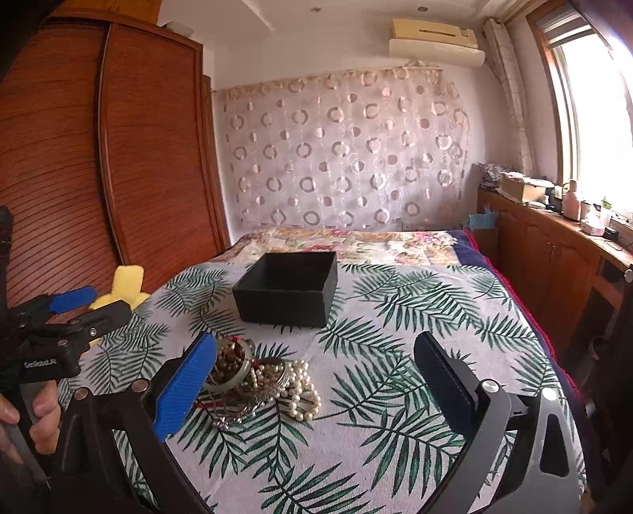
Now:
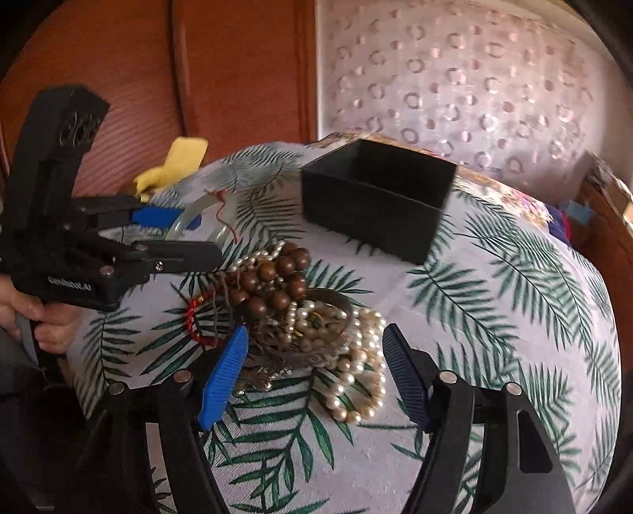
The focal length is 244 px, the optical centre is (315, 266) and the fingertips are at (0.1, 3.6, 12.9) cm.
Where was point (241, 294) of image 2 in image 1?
[220, 373]
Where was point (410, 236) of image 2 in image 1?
[311, 313]
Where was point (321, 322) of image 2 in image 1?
[271, 375]
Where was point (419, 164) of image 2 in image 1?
[307, 263]
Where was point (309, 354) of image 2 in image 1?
[269, 388]
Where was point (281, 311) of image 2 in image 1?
[247, 375]
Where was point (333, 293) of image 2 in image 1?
[274, 358]
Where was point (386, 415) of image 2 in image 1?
[326, 409]
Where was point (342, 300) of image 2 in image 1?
[280, 360]
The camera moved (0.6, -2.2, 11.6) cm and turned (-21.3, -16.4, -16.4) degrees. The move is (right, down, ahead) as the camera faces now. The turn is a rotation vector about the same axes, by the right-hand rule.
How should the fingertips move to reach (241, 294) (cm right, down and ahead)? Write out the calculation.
Match in image 1: (220, 373)
Lens distortion: too large to triangulate
Depth: about 15.4 cm
Right of the camera: about -4.9 cm
Down from the camera: about 1.8 cm
Offset = (right, down, depth) - fingertips = (-4.9, 1.8, 15.4) - (0.1, 3.6, 12.9) = (-5.0, -1.8, 2.5) cm
Between the fingers? no
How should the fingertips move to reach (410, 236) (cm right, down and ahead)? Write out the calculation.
Match in image 1: (311, 313)
Lens distortion: too large to triangulate
Depth: about 17.7 cm
Right of the camera: about 7.3 cm
Down from the camera: about -2.4 cm
Offset = (right, down, depth) - fingertips = (7.3, -2.4, 17.7) - (0.1, 3.6, 12.9) = (7.2, -6.0, 4.8) cm
Between the fingers? no
